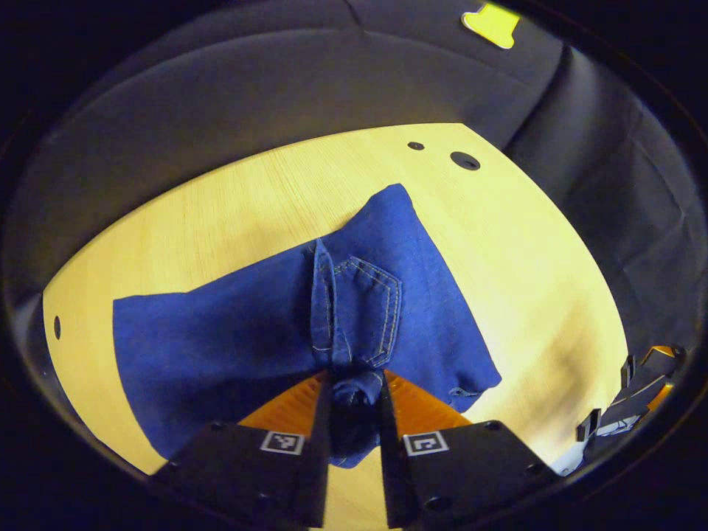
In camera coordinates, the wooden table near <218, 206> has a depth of 25.3 centimetres.
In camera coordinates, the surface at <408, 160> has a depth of 31.6 centimetres.
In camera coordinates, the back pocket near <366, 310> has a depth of 16.7 centimetres.
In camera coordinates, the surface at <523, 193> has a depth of 32.3 centimetres.
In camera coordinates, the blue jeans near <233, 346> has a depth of 15.9 centimetres.
